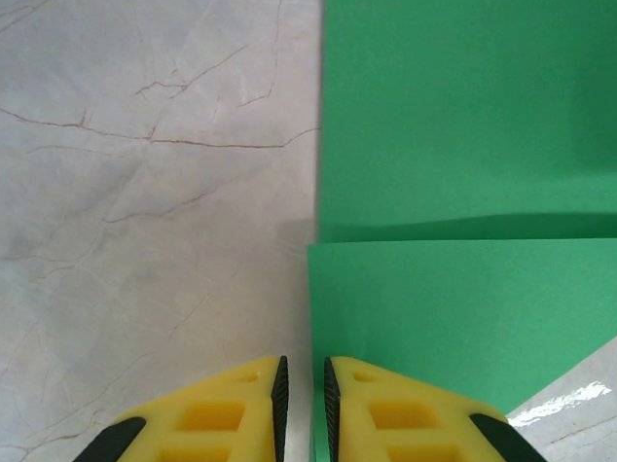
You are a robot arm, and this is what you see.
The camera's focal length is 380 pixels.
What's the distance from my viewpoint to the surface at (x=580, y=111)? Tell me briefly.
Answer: 3.9 in or so.
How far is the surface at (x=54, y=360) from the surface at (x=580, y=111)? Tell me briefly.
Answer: ~5.8 in
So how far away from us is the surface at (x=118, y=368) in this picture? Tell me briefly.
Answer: The surface at (x=118, y=368) sits about 3.7 in away.
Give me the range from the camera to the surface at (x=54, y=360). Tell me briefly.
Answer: Approximately 3.6 in.
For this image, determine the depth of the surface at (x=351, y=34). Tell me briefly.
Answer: Roughly 3.5 in from the viewpoint.
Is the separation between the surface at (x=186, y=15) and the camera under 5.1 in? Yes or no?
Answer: yes
